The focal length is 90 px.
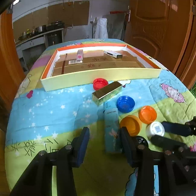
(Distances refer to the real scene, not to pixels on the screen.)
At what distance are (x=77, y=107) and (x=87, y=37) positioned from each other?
152.2 cm

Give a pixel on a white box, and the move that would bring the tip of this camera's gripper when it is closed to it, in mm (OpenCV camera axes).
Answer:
(113, 54), offset (39, -192, 156)

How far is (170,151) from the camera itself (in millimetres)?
53

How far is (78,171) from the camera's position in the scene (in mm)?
85

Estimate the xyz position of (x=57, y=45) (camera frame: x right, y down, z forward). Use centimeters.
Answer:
(-27.0, -34.5, 49.4)

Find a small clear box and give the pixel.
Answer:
(80, 55)

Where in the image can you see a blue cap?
(125,104)

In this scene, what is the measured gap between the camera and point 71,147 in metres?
0.073

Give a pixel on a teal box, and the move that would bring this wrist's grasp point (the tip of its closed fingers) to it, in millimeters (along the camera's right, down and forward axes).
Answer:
(112, 128), offset (9, -5, -10)

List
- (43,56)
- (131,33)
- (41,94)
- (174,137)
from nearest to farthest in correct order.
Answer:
1. (174,137)
2. (41,94)
3. (43,56)
4. (131,33)

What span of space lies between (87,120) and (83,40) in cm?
59.1

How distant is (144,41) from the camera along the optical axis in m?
0.680

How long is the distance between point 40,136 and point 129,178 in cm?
13.9

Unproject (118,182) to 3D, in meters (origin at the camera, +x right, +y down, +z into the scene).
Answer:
(0.022, 0.102, 0.074)

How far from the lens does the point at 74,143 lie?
82 millimetres

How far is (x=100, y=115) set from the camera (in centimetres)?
14.4

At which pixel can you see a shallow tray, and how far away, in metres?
(100,75), 0.186 metres

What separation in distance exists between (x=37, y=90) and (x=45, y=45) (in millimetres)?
1650

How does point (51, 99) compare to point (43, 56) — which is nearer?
point (51, 99)

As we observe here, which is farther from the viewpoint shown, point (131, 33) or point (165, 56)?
point (131, 33)

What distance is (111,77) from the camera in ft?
0.642

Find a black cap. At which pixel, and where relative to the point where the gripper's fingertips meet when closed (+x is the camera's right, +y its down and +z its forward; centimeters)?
(141, 140), offset (4.7, 1.1, -2.3)

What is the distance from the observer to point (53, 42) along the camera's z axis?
52.79 inches
